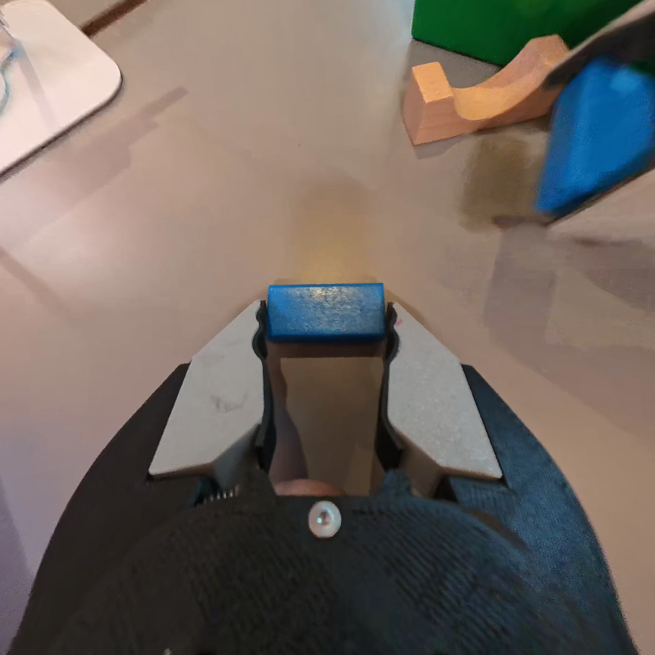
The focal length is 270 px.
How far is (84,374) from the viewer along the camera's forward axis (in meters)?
0.16

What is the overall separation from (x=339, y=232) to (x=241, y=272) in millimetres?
66

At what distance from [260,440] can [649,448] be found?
0.602 ft

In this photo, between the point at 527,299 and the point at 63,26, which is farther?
the point at 63,26

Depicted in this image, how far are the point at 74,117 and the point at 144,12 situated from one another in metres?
0.12

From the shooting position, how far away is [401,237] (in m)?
0.17

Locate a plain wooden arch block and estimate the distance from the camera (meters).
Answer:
(478, 99), 0.181 meters

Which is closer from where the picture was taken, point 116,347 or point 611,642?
point 611,642

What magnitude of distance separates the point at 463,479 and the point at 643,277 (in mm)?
184

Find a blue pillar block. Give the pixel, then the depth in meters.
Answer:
[325,314], 0.140 meters

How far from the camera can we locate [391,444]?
0.07 meters

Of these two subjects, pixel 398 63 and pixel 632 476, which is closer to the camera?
pixel 632 476

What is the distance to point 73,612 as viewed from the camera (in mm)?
43

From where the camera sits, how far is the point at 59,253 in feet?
0.59

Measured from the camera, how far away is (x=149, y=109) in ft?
0.68

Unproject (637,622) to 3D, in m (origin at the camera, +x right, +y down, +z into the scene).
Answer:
(0.129, 0.122, 0.114)

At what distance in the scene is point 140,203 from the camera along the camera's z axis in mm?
186

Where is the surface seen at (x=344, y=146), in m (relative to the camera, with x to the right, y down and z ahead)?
(0.012, -0.125, 0.190)

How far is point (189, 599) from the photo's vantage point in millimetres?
41

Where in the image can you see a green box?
[514, 25]
